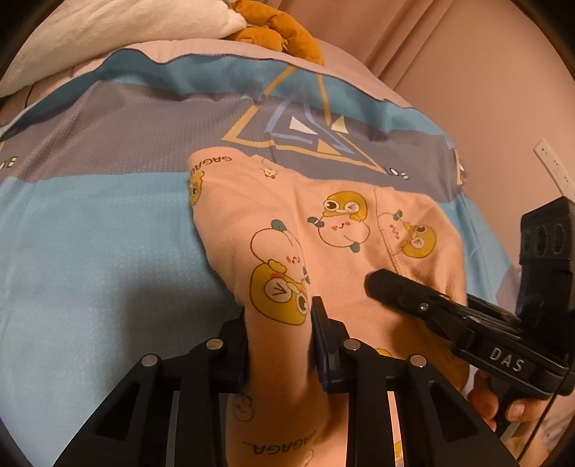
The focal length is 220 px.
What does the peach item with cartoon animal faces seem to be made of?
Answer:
It seems to be made of soft fabric.
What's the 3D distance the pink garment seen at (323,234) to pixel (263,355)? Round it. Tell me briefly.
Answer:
Roughly 9cm.
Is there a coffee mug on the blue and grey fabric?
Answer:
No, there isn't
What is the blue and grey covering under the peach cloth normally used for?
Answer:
Covering a bed
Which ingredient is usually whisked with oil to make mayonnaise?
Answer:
Egg yolk
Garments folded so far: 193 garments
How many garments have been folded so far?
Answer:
193 garments
